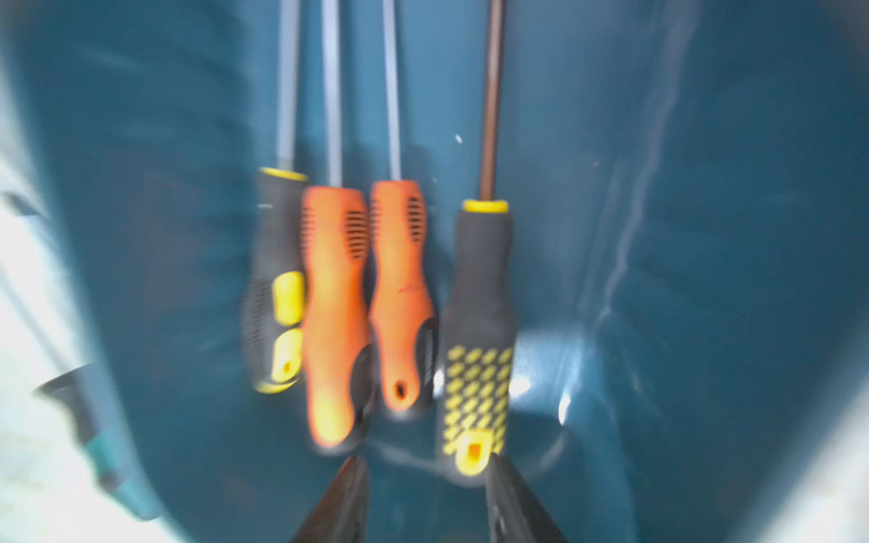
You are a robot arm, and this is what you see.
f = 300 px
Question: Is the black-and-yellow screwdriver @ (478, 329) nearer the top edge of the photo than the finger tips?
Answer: yes

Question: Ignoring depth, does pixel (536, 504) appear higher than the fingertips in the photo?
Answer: no

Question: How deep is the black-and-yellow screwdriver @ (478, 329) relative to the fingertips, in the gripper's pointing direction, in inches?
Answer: 1.0 in

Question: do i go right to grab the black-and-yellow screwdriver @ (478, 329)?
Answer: yes

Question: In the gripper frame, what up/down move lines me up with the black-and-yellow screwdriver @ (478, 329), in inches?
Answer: up by 1.2 in

